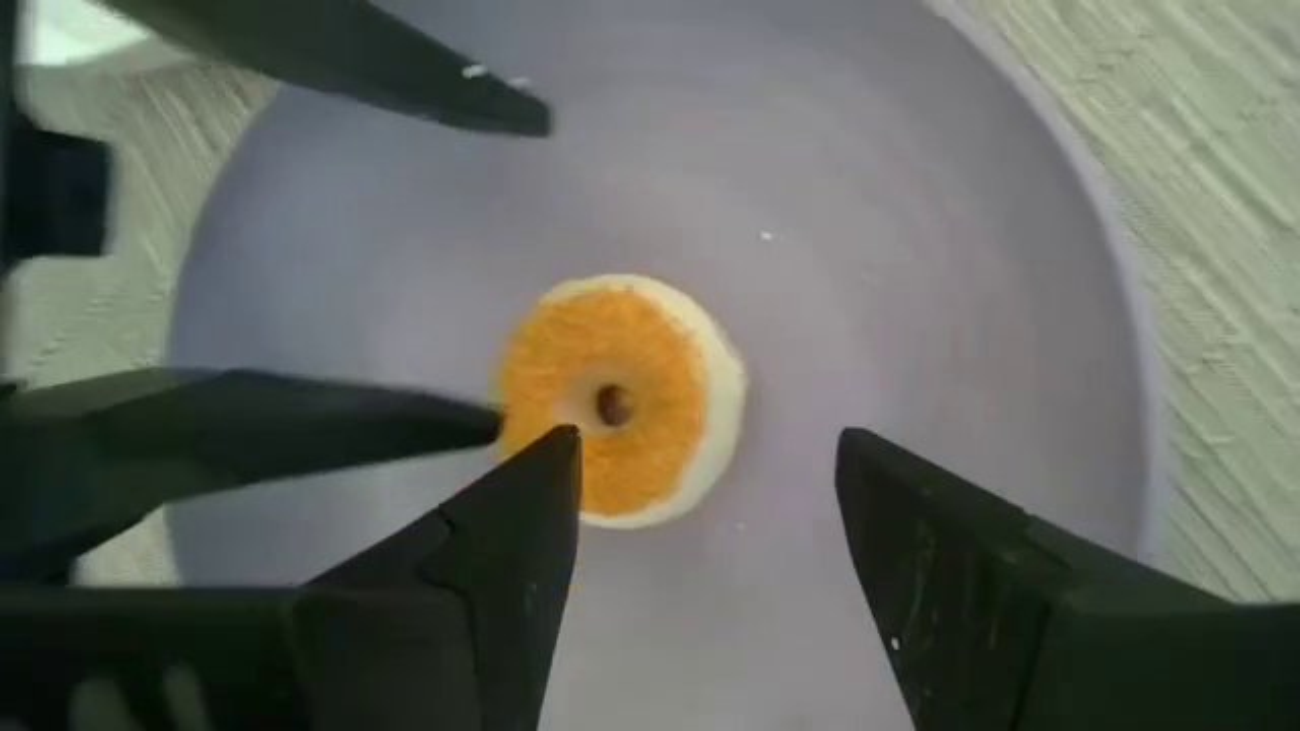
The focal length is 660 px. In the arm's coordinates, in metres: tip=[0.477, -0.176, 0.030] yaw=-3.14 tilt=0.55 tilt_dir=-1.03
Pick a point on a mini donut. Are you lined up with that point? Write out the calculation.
Mini donut: at (616, 399)
Where the gripper would land: (728, 474)
Offset right in the image ≈ -0.020 m
Offset up in the image ≈ 0.014 m
Image right, in the arm's axes = (cos(yaw), sin(yaw)) = (cos(-3.14), sin(-3.14)) = (-1.000, -0.002)
Image up, in the arm's axes = (-sin(yaw), cos(yaw)) = (0.002, -1.000)
Move = offset right × image right + offset up × image up = -0.020 × (-1.000, -0.002) + 0.014 × (0.002, -1.000) = (0.020, -0.014) m
Target = tip + move = (0.477, -0.176) + (0.020, -0.014) = (0.497, -0.190) m
Distance to move = √(0.020² + (-0.014)²) = 0.024 m
Lined up (within 0.02 m)? 0.024 ≥ 0.02, so no
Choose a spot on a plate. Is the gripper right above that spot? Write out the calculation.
Plate: at (955, 305)
Where the gripper would land: (728, 474)
Offset right in the image ≈ 0.041 m
Offset up in the image ≈ 0.032 m
Image right, in the arm's axes = (cos(yaw), sin(yaw)) = (cos(-3.14), sin(-3.14)) = (-1.000, -0.002)
Image up, in the arm's axes = (-sin(yaw), cos(yaw)) = (0.002, -1.000)
Move = offset right × image right + offset up × image up = 0.041 × (-1.000, -0.002) + 0.032 × (0.002, -1.000) = (-0.041, -0.032) m
Target = tip + move = (0.477, -0.176) + (-0.041, -0.032) = (0.436, -0.208) m
Distance to move = √((-0.041)² + (-0.032)²) = 0.052 m
Lined up (within 0.02 m)? 0.052 ≥ 0.02, so no
